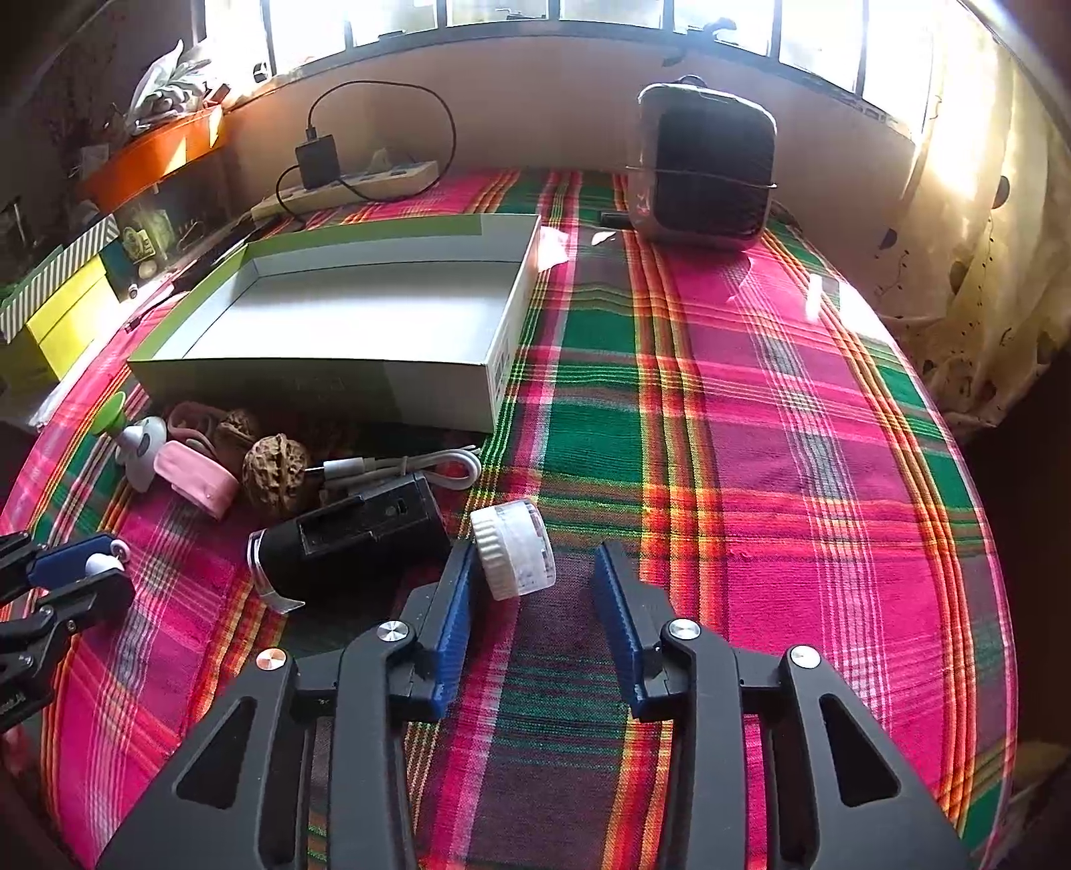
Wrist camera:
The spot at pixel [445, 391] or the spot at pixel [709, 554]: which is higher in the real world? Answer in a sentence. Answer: The spot at pixel [445, 391] is higher.
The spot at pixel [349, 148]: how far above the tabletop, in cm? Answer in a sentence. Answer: It's 6 centimeters up.
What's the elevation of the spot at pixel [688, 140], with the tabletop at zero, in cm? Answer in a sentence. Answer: It's 9 centimeters up.
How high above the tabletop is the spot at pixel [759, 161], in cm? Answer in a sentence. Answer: Its height is 9 centimeters.
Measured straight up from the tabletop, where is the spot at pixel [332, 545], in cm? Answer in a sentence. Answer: It's 2 centimeters up.
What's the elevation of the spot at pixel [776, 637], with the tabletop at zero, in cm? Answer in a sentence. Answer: It's 0 centimeters up.
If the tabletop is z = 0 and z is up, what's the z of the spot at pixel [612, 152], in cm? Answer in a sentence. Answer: Its height is 3 centimeters.
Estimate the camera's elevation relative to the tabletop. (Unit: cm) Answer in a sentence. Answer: The camera is at 12 centimeters.
